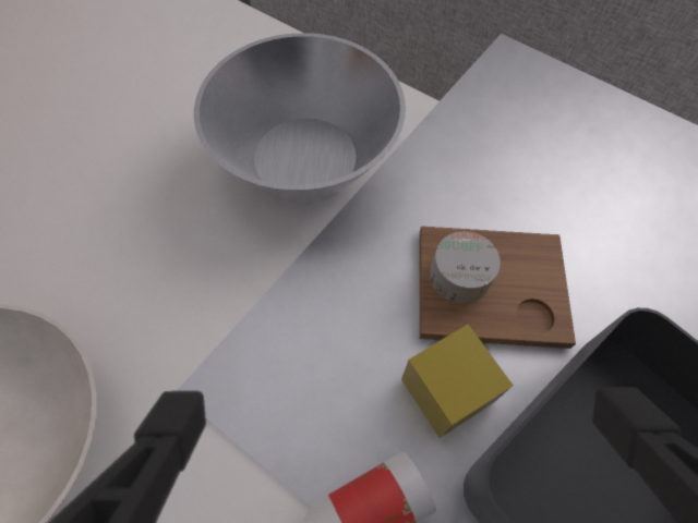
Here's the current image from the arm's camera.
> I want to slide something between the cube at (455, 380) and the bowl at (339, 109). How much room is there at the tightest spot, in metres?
Approx. 0.14 meters.
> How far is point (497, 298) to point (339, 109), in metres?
Approx. 0.23 meters.
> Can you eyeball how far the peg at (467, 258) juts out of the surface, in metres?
Approx. 0.03 meters.
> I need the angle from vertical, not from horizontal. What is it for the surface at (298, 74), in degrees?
Approx. 28 deg.
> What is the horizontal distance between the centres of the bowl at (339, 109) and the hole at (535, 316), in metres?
Approx. 0.25 meters.
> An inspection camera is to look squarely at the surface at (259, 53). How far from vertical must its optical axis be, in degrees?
Approx. 63 deg.
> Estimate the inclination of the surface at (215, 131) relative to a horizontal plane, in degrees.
Approx. 63 deg.
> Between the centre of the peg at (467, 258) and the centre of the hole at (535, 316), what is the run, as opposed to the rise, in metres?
Approx. 0.07 meters.
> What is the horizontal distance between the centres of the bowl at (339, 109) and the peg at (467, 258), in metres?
Approx. 0.18 meters.
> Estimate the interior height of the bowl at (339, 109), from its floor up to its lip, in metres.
Approx. 0.07 meters.
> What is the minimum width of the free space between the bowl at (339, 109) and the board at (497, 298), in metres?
Approx. 0.07 meters.
